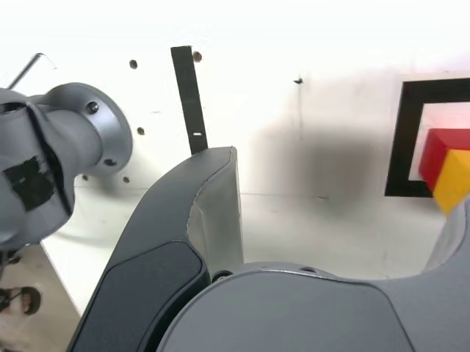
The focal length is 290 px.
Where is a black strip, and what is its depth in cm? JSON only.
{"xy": [189, 100], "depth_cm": 27.2}
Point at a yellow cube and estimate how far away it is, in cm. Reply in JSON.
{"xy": [457, 180], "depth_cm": 18.9}
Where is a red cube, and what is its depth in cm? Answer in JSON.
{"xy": [440, 151], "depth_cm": 21.2}
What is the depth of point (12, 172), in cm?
20.7
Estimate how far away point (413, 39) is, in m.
0.21
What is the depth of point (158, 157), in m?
0.31
